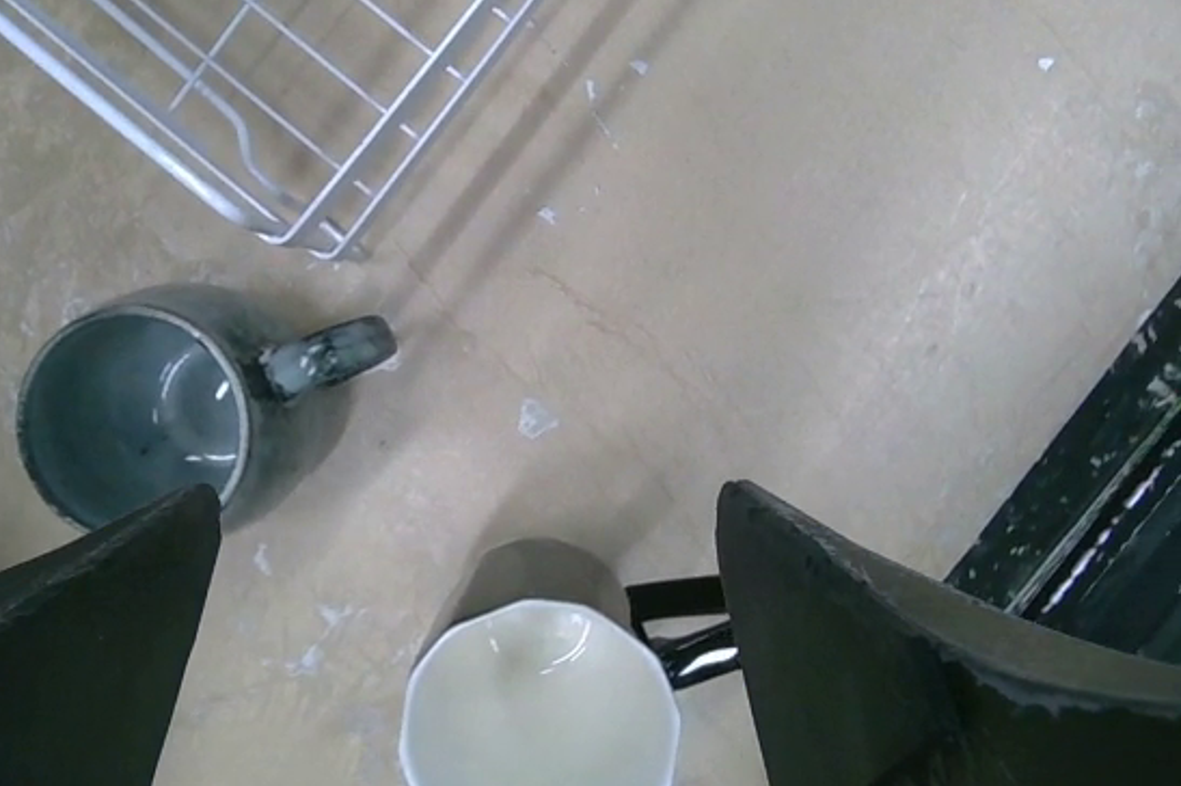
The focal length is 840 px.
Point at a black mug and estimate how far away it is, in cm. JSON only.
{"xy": [540, 735], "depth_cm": 26.7}
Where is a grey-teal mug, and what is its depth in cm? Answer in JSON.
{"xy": [134, 437], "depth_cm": 33.2}
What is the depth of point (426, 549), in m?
0.361
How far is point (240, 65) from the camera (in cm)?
35.3
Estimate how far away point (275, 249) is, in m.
0.356
